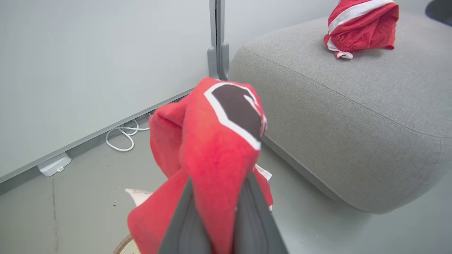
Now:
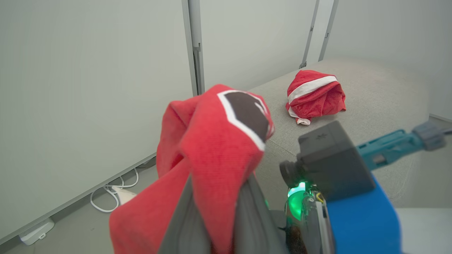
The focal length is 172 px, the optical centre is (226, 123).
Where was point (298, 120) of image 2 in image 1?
[339, 54]
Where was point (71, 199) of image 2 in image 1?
[87, 136]
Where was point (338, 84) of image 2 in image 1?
[395, 6]
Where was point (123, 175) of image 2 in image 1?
[137, 119]
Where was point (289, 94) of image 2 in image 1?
[330, 22]
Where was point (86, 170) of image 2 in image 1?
[100, 107]
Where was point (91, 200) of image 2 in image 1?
[107, 140]
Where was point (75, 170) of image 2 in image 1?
[88, 106]
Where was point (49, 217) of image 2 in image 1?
[65, 152]
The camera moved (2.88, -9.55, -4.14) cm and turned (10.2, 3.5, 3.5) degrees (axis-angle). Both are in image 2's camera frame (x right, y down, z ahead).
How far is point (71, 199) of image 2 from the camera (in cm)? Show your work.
In image 1: (87, 136)
Lens distortion: too large to triangulate
Depth by eye ~ 60.1 cm
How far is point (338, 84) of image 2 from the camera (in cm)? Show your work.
In image 1: (395, 6)
Lens distortion: too large to triangulate
Depth by eye ~ 41.6 cm
